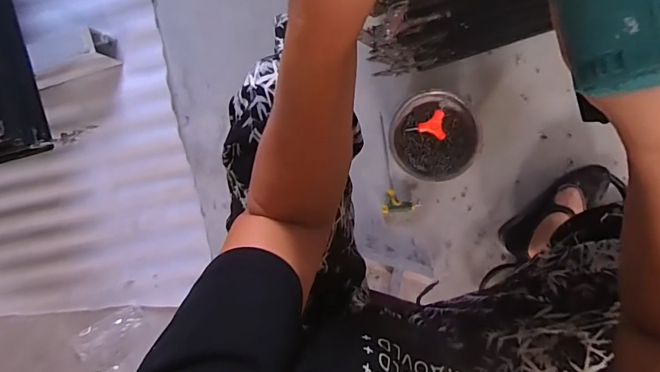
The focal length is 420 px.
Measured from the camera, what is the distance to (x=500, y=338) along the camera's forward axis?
482mm

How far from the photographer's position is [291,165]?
0.963 feet

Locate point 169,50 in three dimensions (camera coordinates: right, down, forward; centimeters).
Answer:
(-35.1, -29.5, 92.2)

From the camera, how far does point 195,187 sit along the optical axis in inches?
37.58

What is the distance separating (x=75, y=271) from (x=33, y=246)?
0.116 metres

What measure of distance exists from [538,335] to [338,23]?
405 millimetres

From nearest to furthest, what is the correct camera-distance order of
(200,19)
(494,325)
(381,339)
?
(381,339) → (494,325) → (200,19)

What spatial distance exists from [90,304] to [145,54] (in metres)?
0.599

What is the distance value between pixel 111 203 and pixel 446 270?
793 millimetres

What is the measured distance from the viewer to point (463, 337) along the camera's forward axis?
0.513m

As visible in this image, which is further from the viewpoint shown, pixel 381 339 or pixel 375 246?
pixel 375 246

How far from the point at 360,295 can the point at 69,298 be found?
794 mm

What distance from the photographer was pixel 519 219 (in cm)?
85.2

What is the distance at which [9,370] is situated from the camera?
1.005 meters

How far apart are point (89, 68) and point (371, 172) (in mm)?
750

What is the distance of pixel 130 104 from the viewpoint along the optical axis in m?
0.968

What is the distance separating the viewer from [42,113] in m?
0.859

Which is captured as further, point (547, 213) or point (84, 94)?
point (84, 94)

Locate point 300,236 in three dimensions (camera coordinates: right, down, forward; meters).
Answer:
(-0.024, 0.040, 0.334)

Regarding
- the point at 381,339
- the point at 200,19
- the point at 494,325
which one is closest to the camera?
the point at 381,339

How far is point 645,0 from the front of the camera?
0.473ft

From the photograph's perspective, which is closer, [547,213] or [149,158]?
[547,213]

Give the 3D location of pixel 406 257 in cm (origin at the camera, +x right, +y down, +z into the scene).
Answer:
(16.6, 15.4, 90.7)
